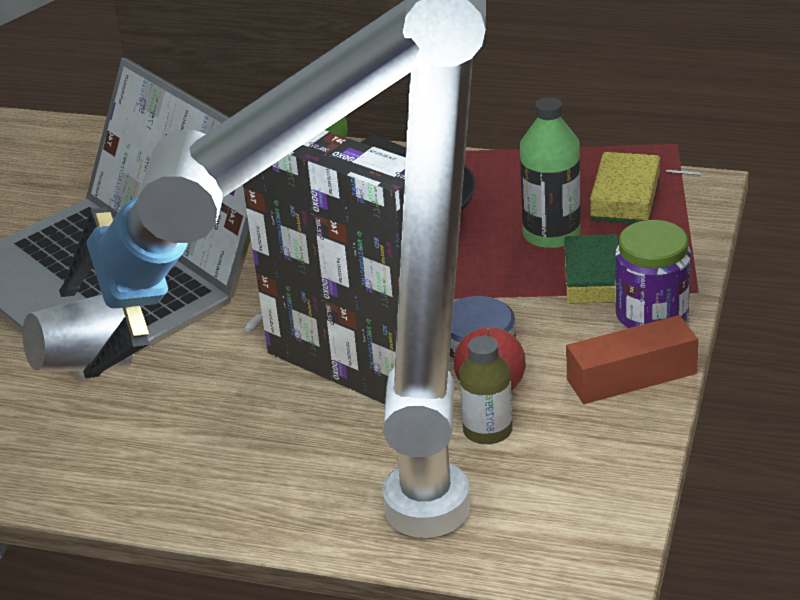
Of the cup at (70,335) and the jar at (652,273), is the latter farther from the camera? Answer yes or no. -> Yes.
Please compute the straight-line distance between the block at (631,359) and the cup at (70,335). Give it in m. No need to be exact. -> 0.6 meters.
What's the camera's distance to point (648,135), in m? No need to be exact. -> 3.8 meters.
